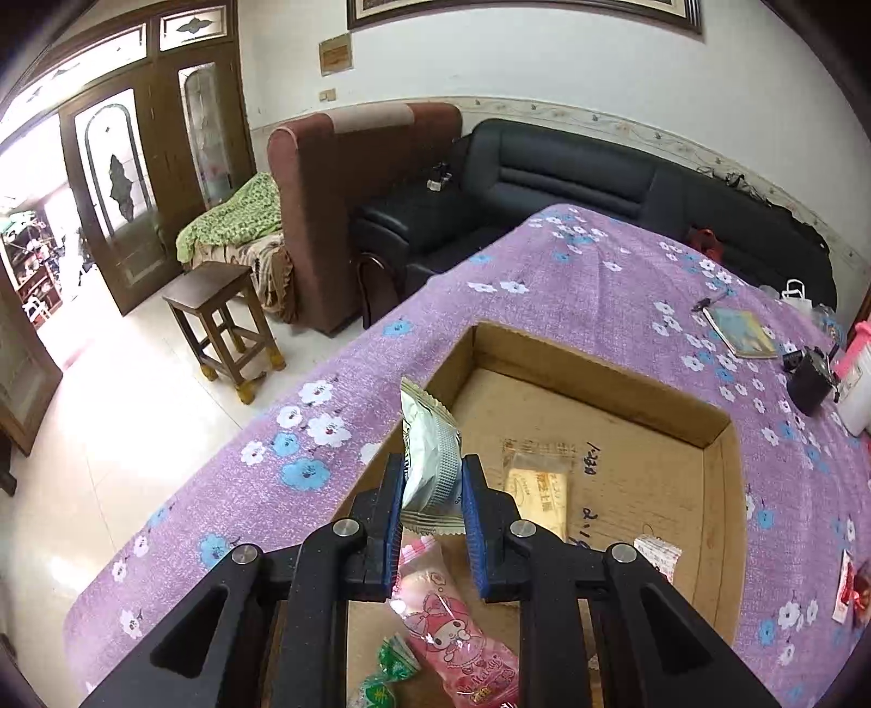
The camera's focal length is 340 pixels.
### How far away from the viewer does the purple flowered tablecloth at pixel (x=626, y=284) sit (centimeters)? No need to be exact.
34 centimeters

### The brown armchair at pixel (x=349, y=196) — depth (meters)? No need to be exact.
1.07 meters

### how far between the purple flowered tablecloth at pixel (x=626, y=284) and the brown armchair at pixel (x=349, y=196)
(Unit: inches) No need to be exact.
42 inches

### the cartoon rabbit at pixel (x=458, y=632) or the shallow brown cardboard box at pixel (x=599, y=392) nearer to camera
The cartoon rabbit

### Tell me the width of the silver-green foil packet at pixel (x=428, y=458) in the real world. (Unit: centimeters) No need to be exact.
2 centimeters

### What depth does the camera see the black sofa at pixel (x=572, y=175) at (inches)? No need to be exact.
42 inches

